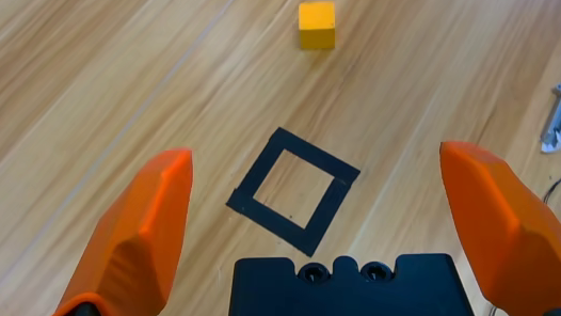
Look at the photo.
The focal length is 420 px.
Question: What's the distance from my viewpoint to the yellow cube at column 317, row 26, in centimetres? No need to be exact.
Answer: 47 cm from the camera.

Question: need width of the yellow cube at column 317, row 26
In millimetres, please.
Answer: My estimate is 41 mm.

